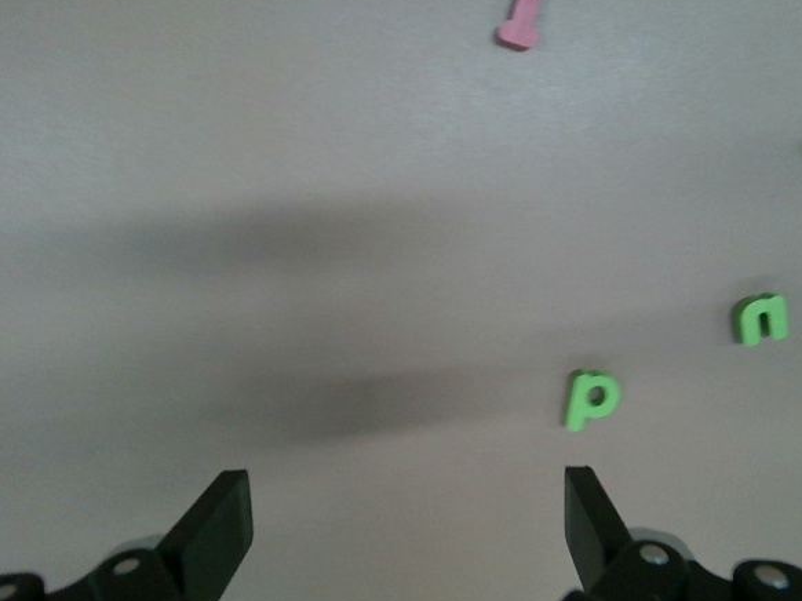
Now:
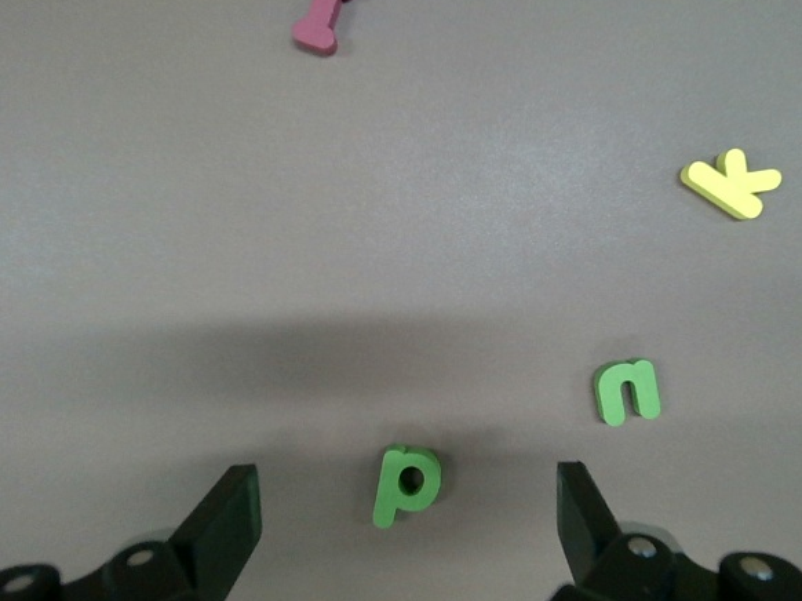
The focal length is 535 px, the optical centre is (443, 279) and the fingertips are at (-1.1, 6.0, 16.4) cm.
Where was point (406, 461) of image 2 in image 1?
[593, 382]
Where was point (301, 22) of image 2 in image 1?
[505, 22]
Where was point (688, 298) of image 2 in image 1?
out of view
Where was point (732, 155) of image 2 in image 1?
out of view
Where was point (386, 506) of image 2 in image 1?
[575, 415]
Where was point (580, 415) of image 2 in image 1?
[723, 338]
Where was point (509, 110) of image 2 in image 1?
[674, 93]
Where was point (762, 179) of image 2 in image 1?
out of view
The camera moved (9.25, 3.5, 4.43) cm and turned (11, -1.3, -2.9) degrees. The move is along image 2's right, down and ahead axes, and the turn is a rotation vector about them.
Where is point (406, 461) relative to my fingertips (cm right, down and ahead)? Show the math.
Same point in image 1: (593, 382)
Lens distortion: small
Without the rotation = (593, 382) rotated by (-11, 1.3, 2.9) degrees = (607, 504)
Shift in x = 607 - 406 = 201 px
Pixels from centre = 607 - 443 = 164 px
Depth = (focal length * move right - pixels from centre * move ahead) / shift = (535 * 9.25 - 164 * 4.43) / 201 = (4948.75 - 726.52) / 201 = 4222.23 / 201 = 21.0 cm
Right of the camera = (x - centre x) * depth / focal length = (406 - 443) * 21.0 / 535 = -1.5 cm
Down from the camera = (y - centre y) * depth / focal length = (461 - 279) * 21.0 / 535 = 7.1 cm
From the fingertips = (right, down, depth) - fingertips = (-1.5, 7.1, 21.0) - (-1.1, 6.0, 16.4) = (-0.4, 1.1, 4.6) cm
Between the fingers? no
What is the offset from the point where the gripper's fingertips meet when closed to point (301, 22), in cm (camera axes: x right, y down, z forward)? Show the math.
Same point in image 1: (505, 22)
Lens distortion: small
Without the rotation = (505, 22) rotated by (-11, 1.3, 2.9) degrees = (522, 142)
Shift in x = 522 - 301 = 221 px
Pixels from centre = 522 - 443 = 79 px
Depth = (focal length * move right - pixels from centre * move ahead) / shift = (535 * 9.25 - 79 * 4.43) / 221 = (4948.75 - 349.97) / 221 = 4598.78 / 221 = 20.8 cm
Right of the camera = (x - centre x) * depth / focal length = (301 - 443) * 20.8 / 535 = -5.5 cm
Down from the camera = (y - centre y) * depth / focal length = (22 - 279) * 20.8 / 535 = -10.0 cm
From the fingertips = (right, down, depth) - fingertips = (-5.5, -10.0, 20.8) - (-1.1, 6.0, 16.4) = (-4.4, -16.0, 4.4) cm
Between the fingers? no
